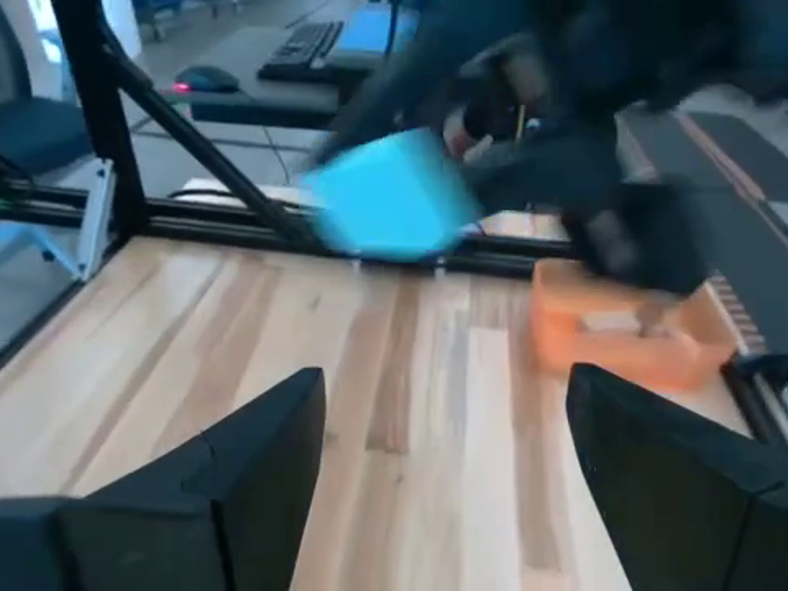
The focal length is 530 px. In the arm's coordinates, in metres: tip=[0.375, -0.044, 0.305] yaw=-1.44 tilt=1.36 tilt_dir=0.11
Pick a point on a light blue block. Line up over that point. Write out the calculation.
Light blue block: pixel (396, 204)
Where the gripper would land: below the image
Offset right in the image ≈ -0.012 m
Offset up in the image ≈ 0.064 m
Image right, in the arm's axes = (cos(yaw), sin(yaw)) = (cos(-1.44), sin(-1.44)) = (0.130, -0.991)
Image up, in the arm's axes = (-sin(yaw), cos(yaw)) = (0.991, 0.130)
Move = offset right * image right + offset up * image up = -0.012 * (0.130, -0.991) + 0.064 * (0.991, 0.130) = (0.062, 0.020) m
New position = tip + move = (0.375, -0.044) + (0.062, 0.020) = (0.437, -0.024) m
Length of the move = sqrt(0.062^2 + 0.020^2) = 0.065 m
Lined up before moving (within 0.02 m)? 0.065 >= 0.02, so no
